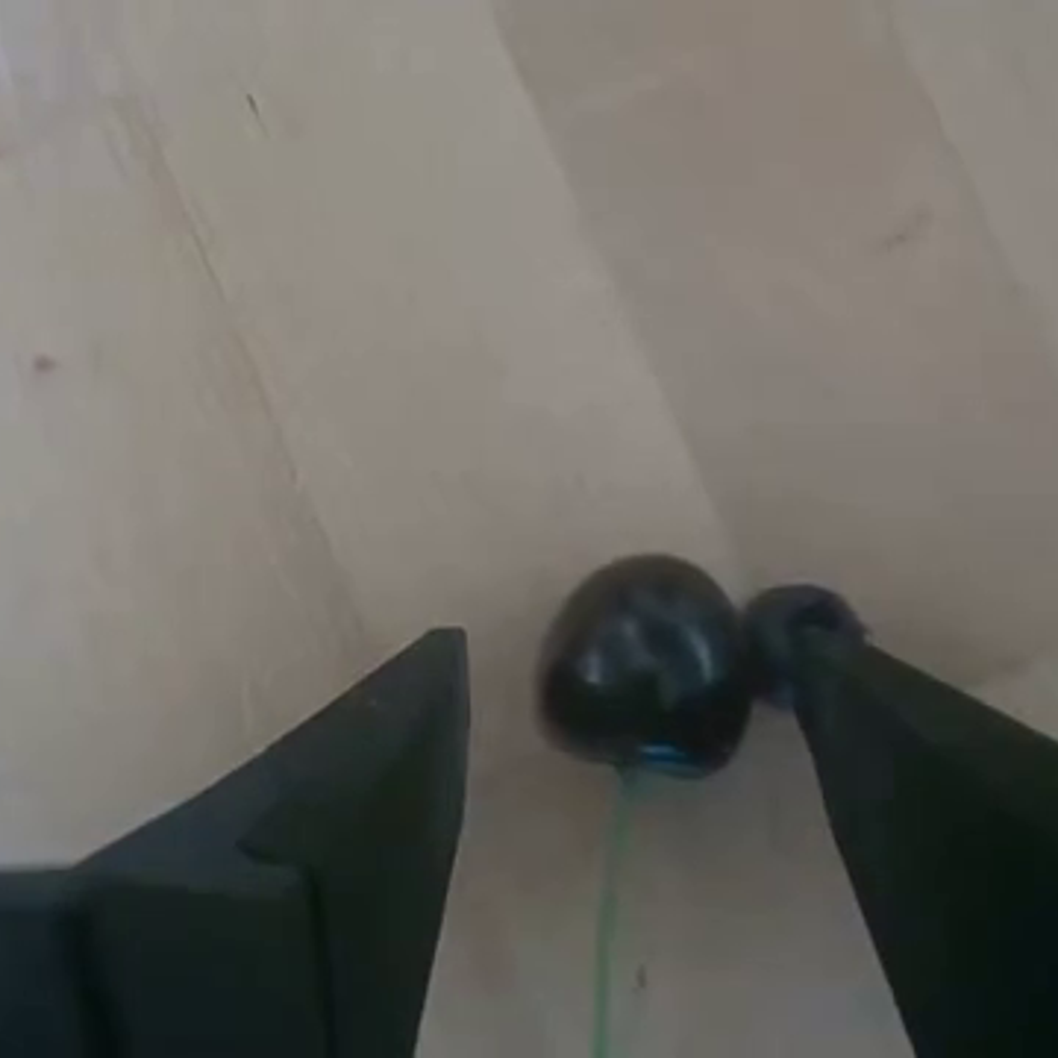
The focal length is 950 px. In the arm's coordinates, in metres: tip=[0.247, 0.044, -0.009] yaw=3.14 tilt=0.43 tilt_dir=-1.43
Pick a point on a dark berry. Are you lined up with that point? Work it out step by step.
Dark berry: pixel (648, 668)
Spot straight below the gripper: (655, 692)
Error right in the image ≈ -0.001 m
Error up in the image ≈ 0.004 m
Image right, in the arm's axes = (cos(yaw), sin(yaw)) = (cos(3.14), sin(3.14)) = (-1.000, 0.002)
Image up, in the arm's axes = (-sin(yaw), cos(yaw)) = (-0.002, -1.000)
Move = error right × image right + error up × image up = -0.001 × (-1.000, 0.002) + 0.004 × (-0.002, -1.000) = (0.001, -0.004) m
Goal = tip + move = (0.247, 0.044) + (0.001, -0.004) = (0.248, 0.040) m
Distance to move = √(0.001² + (-0.004)²) = 0.004 m
Lined up (within 0.02 m)? 0.004 < 0.02, so yes
